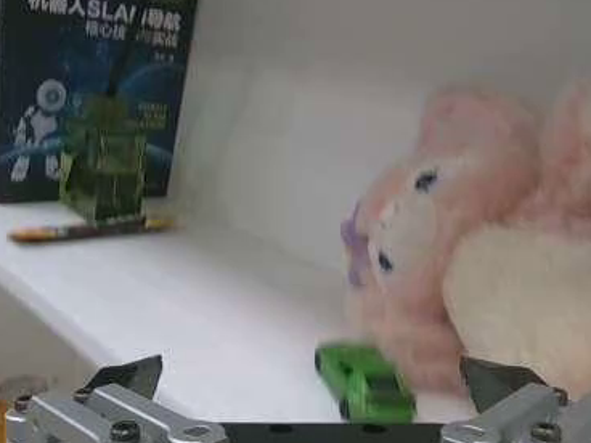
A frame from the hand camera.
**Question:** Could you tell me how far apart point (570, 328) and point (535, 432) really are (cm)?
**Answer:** 17.1 centimeters

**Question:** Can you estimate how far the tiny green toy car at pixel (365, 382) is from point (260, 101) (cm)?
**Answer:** 34.3 centimeters

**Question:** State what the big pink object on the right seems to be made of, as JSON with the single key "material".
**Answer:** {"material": "plush fabric"}

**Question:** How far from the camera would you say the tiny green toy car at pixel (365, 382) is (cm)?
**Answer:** 32.9 centimeters

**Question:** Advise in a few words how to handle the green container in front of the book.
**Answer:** Grip gently and keep it upright.

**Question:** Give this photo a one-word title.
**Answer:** Shelf

